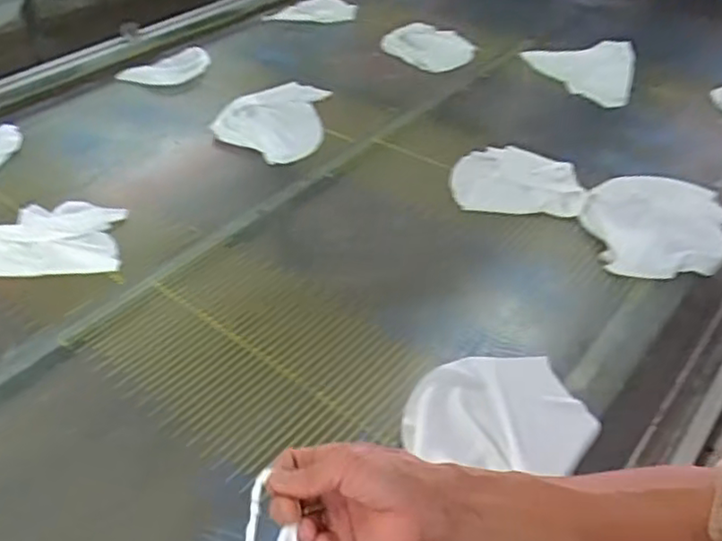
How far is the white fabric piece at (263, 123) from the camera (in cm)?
110.2
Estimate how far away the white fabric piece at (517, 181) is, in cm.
97.1
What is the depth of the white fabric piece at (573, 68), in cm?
132.1
